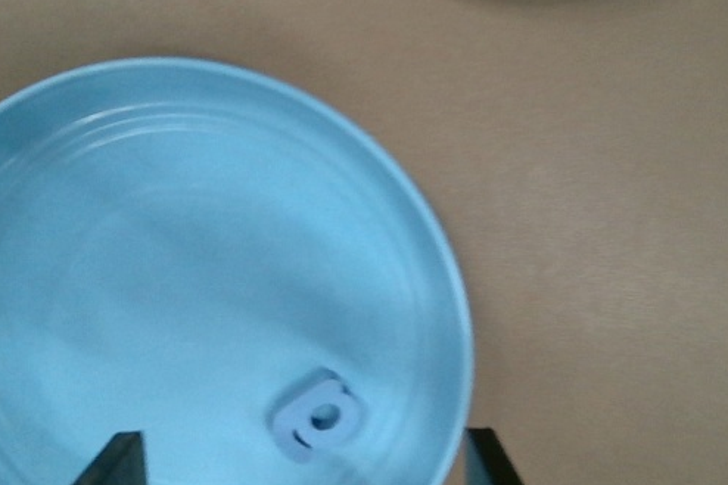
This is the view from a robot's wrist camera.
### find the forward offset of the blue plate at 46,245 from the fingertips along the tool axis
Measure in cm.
4.4 centimeters

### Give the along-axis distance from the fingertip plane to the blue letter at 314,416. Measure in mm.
46 millimeters

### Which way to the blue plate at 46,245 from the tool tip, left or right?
left

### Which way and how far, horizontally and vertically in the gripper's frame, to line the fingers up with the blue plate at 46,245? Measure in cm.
9.4 centimeters to the left and 5.0 centimeters up

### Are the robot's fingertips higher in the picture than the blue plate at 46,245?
no

